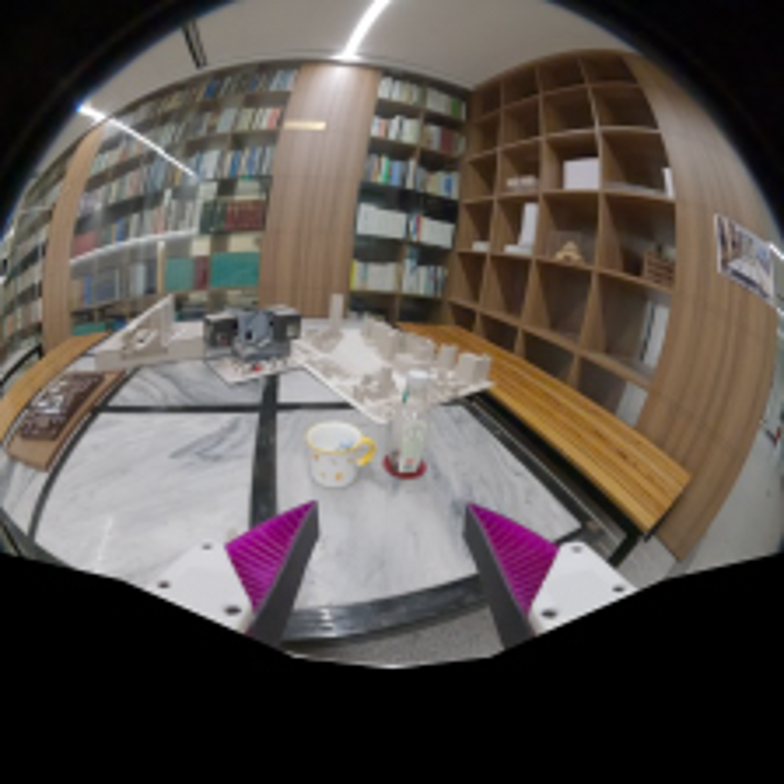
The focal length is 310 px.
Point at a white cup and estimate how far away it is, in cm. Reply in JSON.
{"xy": [334, 453], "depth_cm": 49.6}
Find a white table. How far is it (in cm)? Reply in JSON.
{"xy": [176, 491], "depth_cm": 43.7}
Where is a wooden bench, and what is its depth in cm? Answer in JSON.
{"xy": [579, 439], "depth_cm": 97.1}
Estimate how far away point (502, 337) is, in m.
2.586
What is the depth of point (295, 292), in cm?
237.9
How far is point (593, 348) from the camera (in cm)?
150.9
